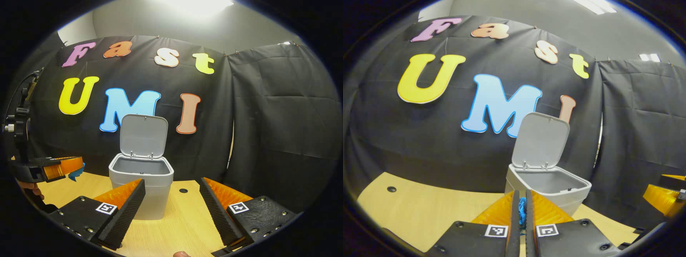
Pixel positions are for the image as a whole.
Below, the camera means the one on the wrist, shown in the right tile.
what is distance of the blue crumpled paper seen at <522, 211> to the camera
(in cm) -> Approximately 9.3 cm
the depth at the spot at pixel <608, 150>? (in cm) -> Approximately 80.7 cm
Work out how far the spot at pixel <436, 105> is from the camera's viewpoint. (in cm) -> Approximately 52.5 cm
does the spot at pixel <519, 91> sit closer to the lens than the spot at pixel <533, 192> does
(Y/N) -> N
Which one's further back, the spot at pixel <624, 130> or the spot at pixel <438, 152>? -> The spot at pixel <624, 130>
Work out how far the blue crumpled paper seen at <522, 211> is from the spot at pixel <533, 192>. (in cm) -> Approximately 4.3 cm
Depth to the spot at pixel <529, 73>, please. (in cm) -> Approximately 70.2 cm
